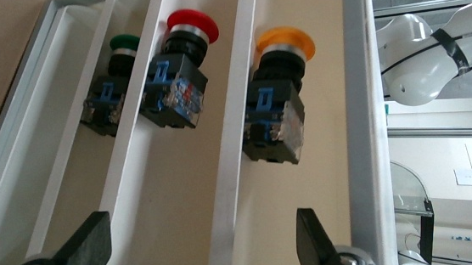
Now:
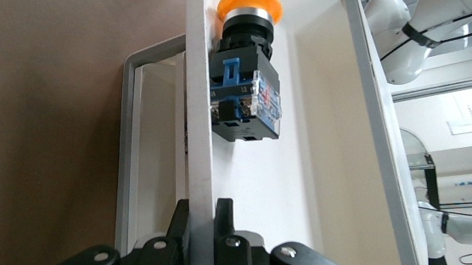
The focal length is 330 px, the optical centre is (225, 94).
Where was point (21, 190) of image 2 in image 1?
out of view
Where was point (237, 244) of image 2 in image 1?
on the gripper
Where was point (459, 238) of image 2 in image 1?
out of view
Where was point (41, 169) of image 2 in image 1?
out of view
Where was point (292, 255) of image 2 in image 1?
on the gripper
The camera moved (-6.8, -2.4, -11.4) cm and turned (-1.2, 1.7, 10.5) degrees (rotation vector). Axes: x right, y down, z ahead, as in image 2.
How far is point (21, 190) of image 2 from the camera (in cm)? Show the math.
Same point in image 1: out of view, so can't triangulate
Depth by eye ≈ 27.7 cm
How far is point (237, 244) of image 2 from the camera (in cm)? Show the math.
Same point in image 1: it moves with the camera, so can't triangulate
Depth by eye ≈ 11.6 cm
